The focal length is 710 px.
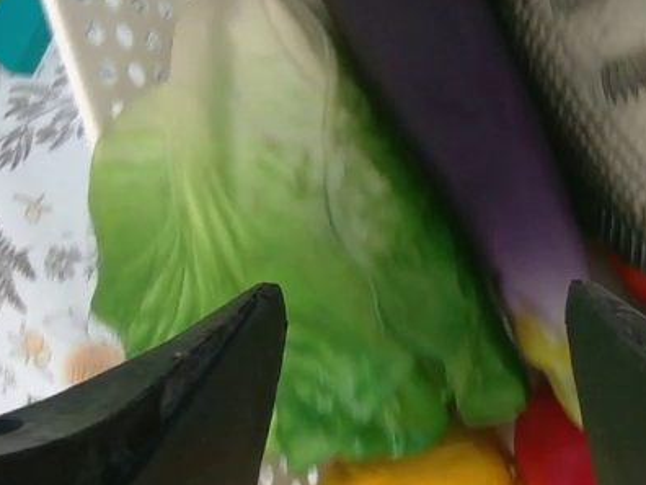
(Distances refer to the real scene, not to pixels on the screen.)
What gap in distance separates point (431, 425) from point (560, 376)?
0.141 ft

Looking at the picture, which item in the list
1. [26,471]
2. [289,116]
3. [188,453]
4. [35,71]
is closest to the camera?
[26,471]

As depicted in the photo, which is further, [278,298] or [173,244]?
[173,244]

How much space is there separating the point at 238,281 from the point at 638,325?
0.133 metres

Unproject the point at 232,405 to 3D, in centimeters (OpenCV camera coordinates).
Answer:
(-1.4, 2.6, 11.6)

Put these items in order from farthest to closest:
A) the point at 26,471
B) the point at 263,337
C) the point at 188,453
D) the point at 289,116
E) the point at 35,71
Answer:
the point at 35,71 → the point at 289,116 → the point at 263,337 → the point at 188,453 → the point at 26,471

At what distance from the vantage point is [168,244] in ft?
0.755

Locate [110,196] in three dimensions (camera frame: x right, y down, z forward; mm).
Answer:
(-69, -15, 243)

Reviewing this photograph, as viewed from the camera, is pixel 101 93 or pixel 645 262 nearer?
pixel 645 262

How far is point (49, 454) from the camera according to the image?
0.219 ft

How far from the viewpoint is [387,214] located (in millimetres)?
201

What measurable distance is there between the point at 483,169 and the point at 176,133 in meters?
0.098

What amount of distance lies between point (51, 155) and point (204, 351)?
11.38 inches

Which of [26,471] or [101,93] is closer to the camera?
[26,471]

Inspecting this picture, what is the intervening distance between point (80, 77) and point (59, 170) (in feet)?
0.411

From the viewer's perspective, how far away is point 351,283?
20.4 cm

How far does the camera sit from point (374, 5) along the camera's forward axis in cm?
20.9

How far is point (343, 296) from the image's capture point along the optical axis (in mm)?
205

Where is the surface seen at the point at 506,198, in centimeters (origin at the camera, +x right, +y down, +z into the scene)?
(5.3, -1.3, 19.8)

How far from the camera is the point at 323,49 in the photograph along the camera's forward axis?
0.740 ft

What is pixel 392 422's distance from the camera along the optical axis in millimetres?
213

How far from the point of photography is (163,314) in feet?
0.766

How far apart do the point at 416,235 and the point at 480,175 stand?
25 millimetres
